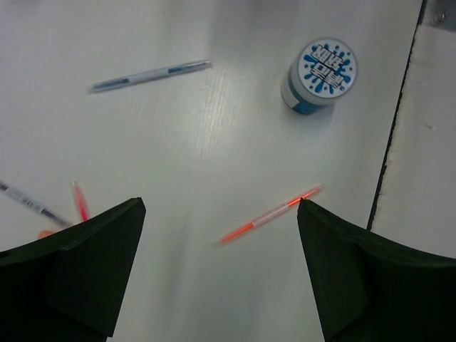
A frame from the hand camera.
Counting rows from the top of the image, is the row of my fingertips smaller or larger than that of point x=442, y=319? The row number is smaller for the fingertips.
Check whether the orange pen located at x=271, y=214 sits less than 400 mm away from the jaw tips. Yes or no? Yes.
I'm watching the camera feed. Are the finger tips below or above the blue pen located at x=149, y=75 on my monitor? The finger tips appear below the blue pen located at x=149, y=75 in the photo.
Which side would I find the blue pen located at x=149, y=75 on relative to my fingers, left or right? Left, that's it.
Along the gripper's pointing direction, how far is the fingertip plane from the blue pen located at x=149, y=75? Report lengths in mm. Approximately 224 mm.
